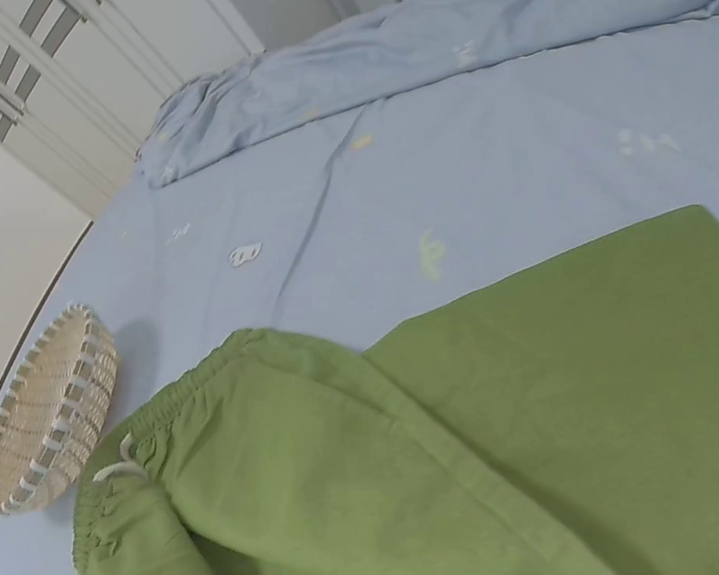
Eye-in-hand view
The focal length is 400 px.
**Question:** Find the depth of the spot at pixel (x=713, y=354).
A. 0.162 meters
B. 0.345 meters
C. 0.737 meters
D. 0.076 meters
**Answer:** A. 0.162 meters

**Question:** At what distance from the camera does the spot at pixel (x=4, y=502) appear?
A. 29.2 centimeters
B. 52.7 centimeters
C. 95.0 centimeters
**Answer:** A. 29.2 centimeters

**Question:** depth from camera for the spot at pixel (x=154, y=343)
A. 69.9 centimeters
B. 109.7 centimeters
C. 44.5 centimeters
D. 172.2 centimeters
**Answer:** C. 44.5 centimeters

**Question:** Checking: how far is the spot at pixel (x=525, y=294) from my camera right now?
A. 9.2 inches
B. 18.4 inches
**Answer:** A. 9.2 inches

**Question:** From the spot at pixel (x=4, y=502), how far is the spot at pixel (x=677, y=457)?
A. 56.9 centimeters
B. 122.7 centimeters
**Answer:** A. 56.9 centimeters

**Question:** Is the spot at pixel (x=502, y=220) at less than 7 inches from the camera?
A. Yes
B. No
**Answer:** B. No

